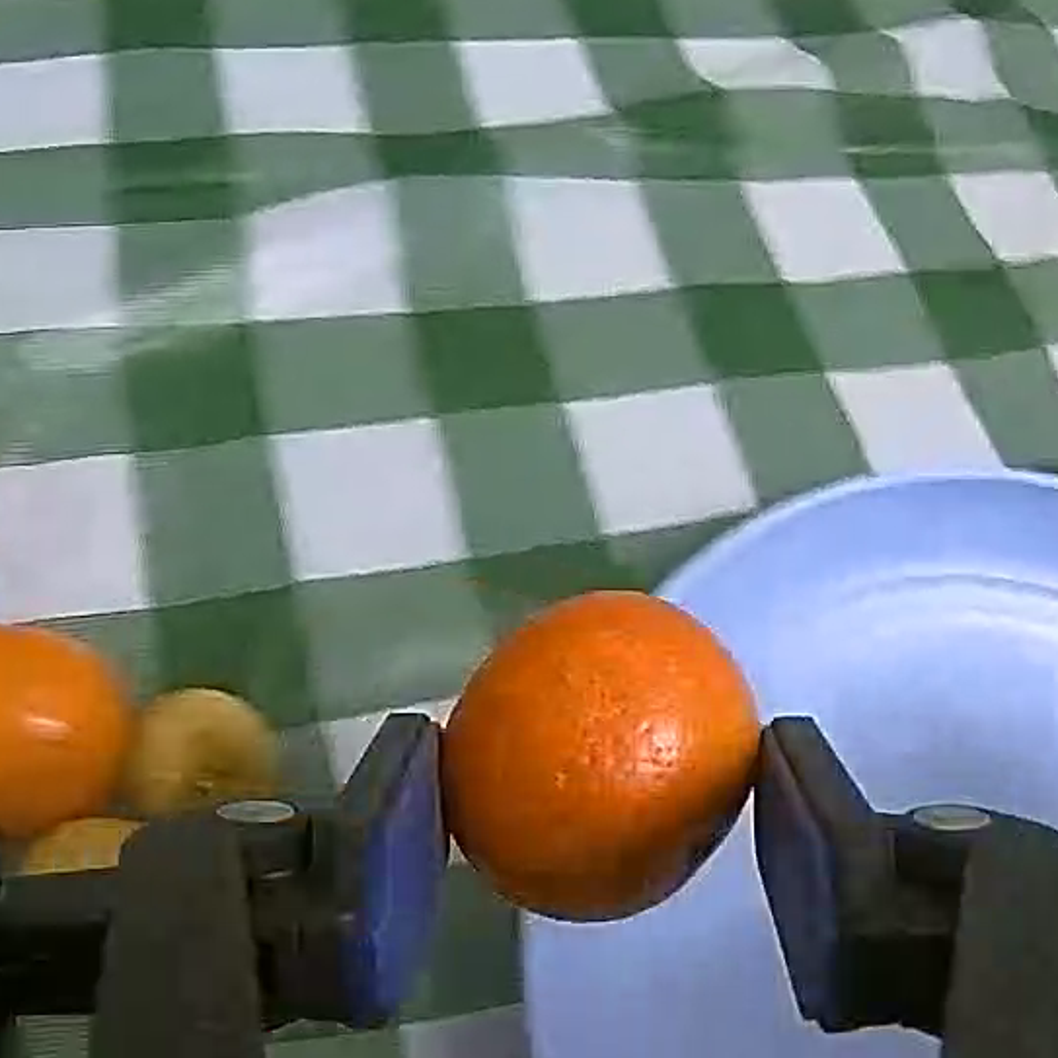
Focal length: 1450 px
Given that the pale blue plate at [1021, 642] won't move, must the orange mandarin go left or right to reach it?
Right.
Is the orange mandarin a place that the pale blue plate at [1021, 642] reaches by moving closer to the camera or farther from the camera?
Closer.
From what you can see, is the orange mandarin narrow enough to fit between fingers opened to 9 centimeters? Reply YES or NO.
YES.
